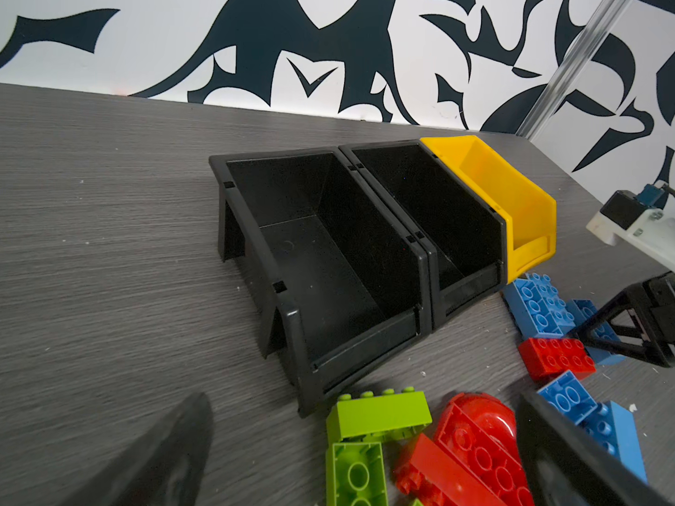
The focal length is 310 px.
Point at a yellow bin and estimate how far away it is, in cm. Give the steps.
Position in the image: (523, 204)
Edge pixels: (467, 135), (543, 261)
Apparent span = √((543 − 467)² + (261 − 135)²) = 147 px
Physical span ≈ 18.8 cm
Distance = focal length × physical span ÷ apparent span = 310 × 18.8 ÷ 147 = 39.6 cm
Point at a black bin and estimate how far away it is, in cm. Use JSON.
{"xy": [331, 260], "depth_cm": 31.6}
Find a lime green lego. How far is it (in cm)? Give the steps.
Position in the image: (356, 468)
Edge pixels: (326, 484), (385, 483)
Apparent span = √((385 − 326)² + (484 − 483)²) = 59 px
Physical span ≈ 3.5 cm
Distance = focal length × physical span ÷ apparent span = 310 × 3.5 ÷ 59 = 18.4 cm
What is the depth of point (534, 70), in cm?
71.2
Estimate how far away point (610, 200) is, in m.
0.318
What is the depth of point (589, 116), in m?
0.715
